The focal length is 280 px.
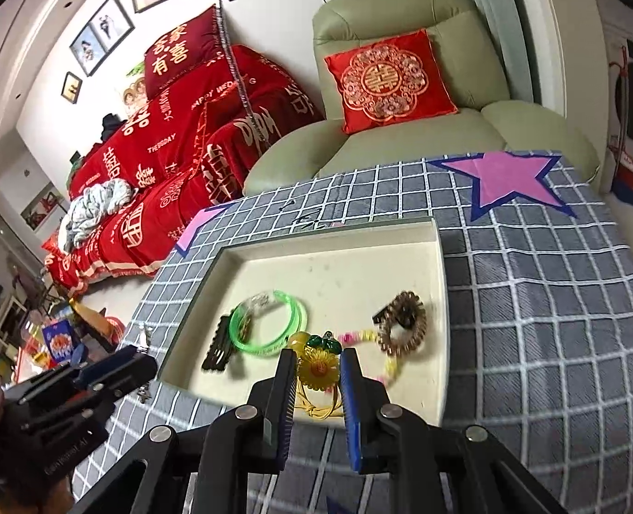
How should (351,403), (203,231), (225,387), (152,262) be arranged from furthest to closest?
(152,262) → (203,231) → (225,387) → (351,403)

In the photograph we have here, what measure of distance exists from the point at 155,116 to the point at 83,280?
4.811 feet

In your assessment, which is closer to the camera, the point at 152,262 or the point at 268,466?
the point at 268,466

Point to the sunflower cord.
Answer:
[318,369]

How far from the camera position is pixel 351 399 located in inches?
3.01

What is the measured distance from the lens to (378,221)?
0.31m

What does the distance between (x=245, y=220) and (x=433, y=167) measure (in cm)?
33.7

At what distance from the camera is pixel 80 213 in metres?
1.59

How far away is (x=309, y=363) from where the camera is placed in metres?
0.12

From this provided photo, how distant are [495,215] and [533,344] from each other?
17.1 centimetres

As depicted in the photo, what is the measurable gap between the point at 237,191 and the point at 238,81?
0.41m

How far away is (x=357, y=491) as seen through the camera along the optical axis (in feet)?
0.51

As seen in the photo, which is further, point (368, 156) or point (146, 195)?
point (146, 195)

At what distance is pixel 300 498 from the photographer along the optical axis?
6.45 inches

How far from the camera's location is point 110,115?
169.7 cm

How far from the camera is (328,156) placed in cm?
84.0

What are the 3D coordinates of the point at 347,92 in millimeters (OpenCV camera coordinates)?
(112, -605, 907)

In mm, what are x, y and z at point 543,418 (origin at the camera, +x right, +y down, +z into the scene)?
(174, 116, 135)
